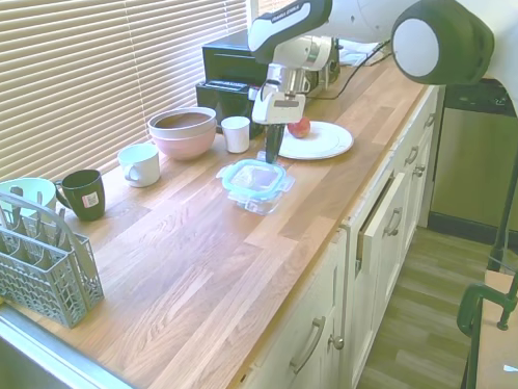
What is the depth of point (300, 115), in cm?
102.6
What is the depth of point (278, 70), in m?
0.907
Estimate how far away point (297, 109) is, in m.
1.003
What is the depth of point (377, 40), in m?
0.640
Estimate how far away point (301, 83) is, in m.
0.928
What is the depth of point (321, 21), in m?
0.648
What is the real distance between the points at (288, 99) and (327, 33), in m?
0.295
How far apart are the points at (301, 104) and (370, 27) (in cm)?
41.4
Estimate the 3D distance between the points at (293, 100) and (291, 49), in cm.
19.9
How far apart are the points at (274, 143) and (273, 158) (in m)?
0.039
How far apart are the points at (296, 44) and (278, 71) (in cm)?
12.1
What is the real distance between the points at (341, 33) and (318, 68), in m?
0.192
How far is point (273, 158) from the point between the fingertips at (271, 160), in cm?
1.5
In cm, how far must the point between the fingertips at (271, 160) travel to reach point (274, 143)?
5.0
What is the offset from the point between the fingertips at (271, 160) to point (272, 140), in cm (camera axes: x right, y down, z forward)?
0.1, -4.7, -2.5
